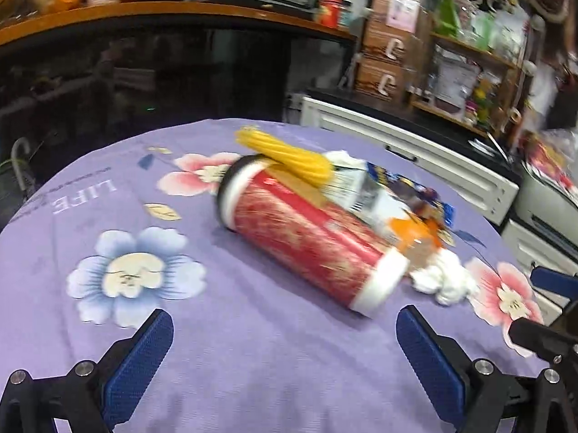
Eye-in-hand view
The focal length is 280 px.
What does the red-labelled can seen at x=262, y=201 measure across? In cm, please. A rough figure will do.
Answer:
Around 7 cm
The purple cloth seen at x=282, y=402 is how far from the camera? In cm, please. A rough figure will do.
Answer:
Around 17 cm
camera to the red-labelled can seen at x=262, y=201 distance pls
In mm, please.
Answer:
Around 237 mm
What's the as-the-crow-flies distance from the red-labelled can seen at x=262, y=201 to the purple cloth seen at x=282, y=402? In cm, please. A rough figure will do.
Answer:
Around 16 cm
